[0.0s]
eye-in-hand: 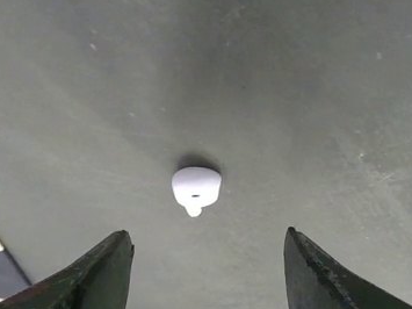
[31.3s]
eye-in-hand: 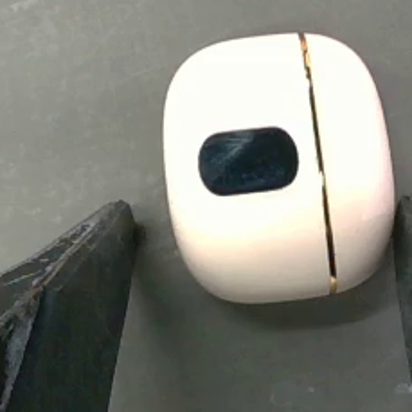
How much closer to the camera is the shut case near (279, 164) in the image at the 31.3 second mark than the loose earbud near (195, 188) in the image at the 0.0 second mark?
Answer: 0.034 metres
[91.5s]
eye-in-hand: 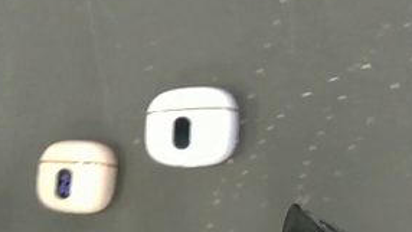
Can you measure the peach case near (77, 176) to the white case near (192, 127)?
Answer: About 0.079 metres
